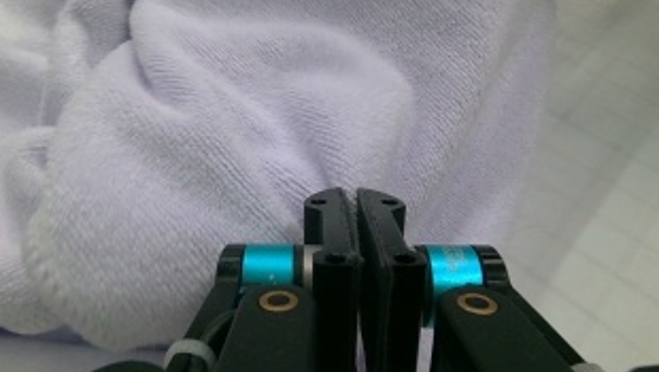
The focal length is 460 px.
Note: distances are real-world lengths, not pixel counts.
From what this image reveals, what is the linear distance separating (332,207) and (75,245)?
5.7 centimetres

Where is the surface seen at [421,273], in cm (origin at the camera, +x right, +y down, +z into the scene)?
(1.6, 1.5, 7.9)

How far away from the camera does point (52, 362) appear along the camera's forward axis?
0.13 meters

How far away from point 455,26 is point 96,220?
0.11m

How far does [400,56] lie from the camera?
14.7 centimetres

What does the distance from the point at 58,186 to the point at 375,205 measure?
0.241 feet

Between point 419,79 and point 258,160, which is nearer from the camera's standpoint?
point 258,160

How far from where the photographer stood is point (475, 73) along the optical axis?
0.461 ft

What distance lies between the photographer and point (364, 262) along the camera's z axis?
3.56 inches

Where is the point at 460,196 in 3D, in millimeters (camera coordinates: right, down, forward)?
(42, 4, 150)

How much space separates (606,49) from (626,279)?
0.439ft

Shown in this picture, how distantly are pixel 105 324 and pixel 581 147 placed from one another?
19.3 centimetres

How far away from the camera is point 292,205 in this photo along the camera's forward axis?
11.3 cm

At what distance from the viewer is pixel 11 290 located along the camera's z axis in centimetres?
10.9

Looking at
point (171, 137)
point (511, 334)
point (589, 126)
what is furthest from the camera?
point (589, 126)

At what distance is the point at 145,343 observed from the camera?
0.361 ft

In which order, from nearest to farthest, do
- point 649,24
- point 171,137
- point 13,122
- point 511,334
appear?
1. point 511,334
2. point 171,137
3. point 13,122
4. point 649,24

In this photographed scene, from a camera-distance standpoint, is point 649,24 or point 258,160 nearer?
point 258,160

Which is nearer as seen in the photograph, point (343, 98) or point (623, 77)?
point (343, 98)

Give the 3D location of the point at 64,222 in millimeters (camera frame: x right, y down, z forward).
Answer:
(-59, 8, 99)

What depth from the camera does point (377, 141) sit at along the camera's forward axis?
0.398 feet

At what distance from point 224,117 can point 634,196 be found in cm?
16.4

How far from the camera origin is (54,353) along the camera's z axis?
0.13 meters
